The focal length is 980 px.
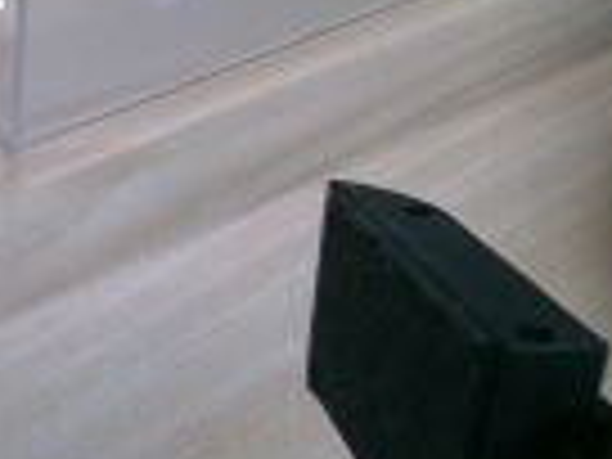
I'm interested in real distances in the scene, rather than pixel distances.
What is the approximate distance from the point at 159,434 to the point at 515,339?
0.278 ft

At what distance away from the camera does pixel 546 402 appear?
0.276 feet

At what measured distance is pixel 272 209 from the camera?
0.187 metres

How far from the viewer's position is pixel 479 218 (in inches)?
7.83

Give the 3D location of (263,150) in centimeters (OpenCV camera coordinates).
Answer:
(-0.9, -1.5, 19.4)

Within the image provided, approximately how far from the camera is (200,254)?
0.579 feet

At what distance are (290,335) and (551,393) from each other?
91mm

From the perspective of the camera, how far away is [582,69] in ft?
0.758

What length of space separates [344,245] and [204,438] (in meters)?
0.063

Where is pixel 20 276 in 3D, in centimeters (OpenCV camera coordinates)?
(-4.9, 0.8, 16.3)

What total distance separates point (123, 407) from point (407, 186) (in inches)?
2.91

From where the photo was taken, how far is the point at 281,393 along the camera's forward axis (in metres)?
0.165

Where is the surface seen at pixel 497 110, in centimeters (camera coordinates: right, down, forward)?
(3.7, -2.4, 21.7)

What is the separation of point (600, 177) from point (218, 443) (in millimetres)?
100

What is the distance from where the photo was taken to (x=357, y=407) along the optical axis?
106 millimetres

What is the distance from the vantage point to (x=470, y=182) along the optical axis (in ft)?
0.669

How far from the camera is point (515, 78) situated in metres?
0.224
